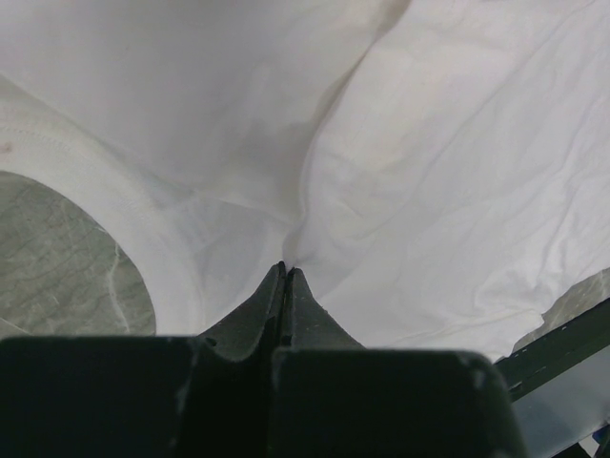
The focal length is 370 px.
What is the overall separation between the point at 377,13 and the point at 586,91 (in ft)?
0.511

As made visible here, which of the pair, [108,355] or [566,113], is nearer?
[108,355]

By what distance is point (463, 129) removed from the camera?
20.8cm

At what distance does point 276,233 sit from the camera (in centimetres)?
20.7

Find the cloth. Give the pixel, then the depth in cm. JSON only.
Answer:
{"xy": [400, 173], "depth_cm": 20.5}

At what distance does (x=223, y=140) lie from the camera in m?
0.169

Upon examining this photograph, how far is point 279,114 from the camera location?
17.1cm

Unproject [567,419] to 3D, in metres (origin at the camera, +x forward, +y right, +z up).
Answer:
(0.619, 0.442, -0.315)

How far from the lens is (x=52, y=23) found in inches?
5.01

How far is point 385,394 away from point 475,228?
0.260 metres

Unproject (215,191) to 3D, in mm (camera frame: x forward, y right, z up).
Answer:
(182, -43, 19)

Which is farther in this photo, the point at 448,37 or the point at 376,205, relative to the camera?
the point at 376,205

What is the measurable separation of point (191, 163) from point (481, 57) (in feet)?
0.503

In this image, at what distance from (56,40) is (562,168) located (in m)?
0.299

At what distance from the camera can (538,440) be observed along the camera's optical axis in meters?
0.622

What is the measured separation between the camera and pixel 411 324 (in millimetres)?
309

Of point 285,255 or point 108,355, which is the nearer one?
point 108,355

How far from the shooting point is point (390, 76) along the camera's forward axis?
0.576ft
